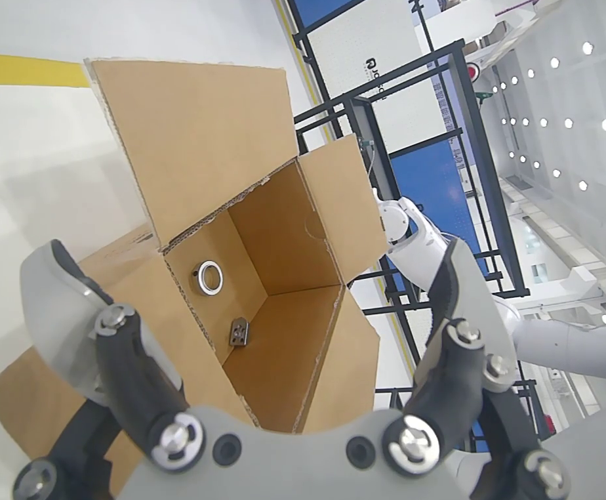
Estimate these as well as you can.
Q1. For this photo, is the box at (x=202, y=140) or point (x=263, y=200) closer to the camera? Use a full sentence.
A1. Of the box at (x=202, y=140) and point (x=263, y=200), the lower depth value goes to the box at (x=202, y=140).

Q2. distance from camera to the bracket at (x=237, y=330)? Use a full sentence.
A2. The range from the camera to the bracket at (x=237, y=330) is 0.48 m.

Q3. Q: distance between point (x=582, y=161) and the bracket at (x=237, y=330)? Use a full sentence.
A3. The Euclidean distance from point (x=582, y=161) to the bracket at (x=237, y=330) measures 6.18 m.

